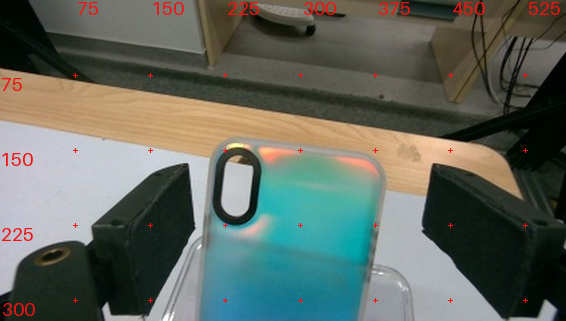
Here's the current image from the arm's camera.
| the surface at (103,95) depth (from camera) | 13.4 inches |
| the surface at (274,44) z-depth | 62.6 inches |
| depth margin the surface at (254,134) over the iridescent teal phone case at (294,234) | 7.5 inches |
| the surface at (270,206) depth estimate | 4.7 inches |
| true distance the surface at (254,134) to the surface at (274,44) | 55.8 inches |
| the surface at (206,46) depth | 53.2 inches |
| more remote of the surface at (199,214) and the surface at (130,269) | The surface at (199,214) |
